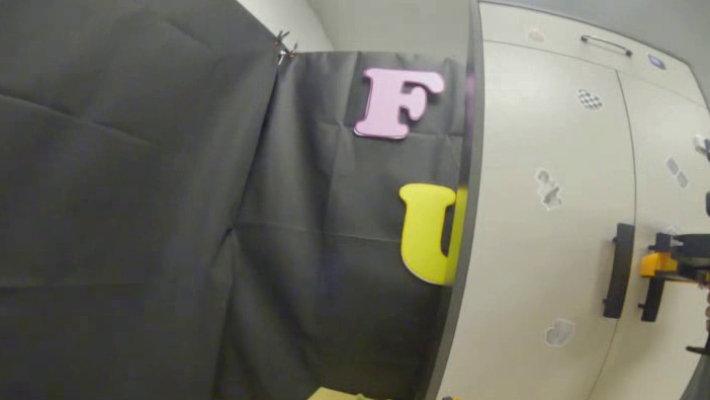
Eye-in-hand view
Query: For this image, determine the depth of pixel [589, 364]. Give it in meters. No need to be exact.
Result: I'd say 0.35 m.
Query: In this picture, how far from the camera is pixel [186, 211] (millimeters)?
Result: Depth: 787 mm.
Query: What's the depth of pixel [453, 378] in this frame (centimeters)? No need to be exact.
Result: It's roughly 40 cm from the lens.
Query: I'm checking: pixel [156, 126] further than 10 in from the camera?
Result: Yes
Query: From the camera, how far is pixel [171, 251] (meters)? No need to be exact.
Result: 0.73 m or so.
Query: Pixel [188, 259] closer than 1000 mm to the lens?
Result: Yes
